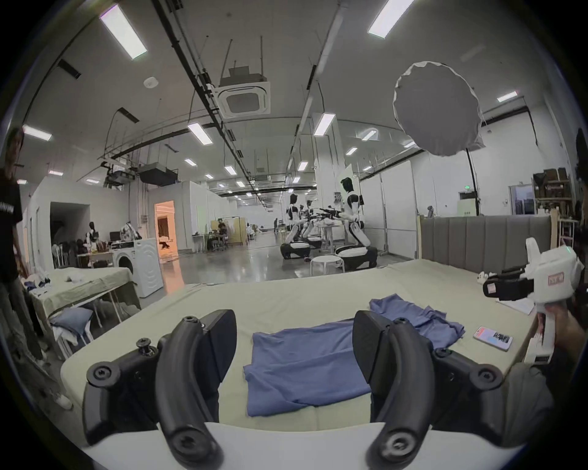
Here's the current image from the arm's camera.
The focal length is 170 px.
Between pixel (364, 104) and pixel (165, 108), which is further from where the shot was taken?
Options: pixel (165, 108) | pixel (364, 104)
pixel (364, 104)
Pixel (182, 258) vs pixel (197, 186), which is nearer the lens?
Options: pixel (197, 186) | pixel (182, 258)
pixel (182, 258)
quick q: pixel (203, 251) under 400 centimetres from the cam?
Options: No | Yes
No
Please report the distance between the lens and pixel (366, 277).
Options: 161 centimetres | 106 centimetres
106 centimetres
Depth of pixel (316, 248) from the viewer?
Options: 1122 centimetres | 2340 centimetres | 538 centimetres
538 centimetres
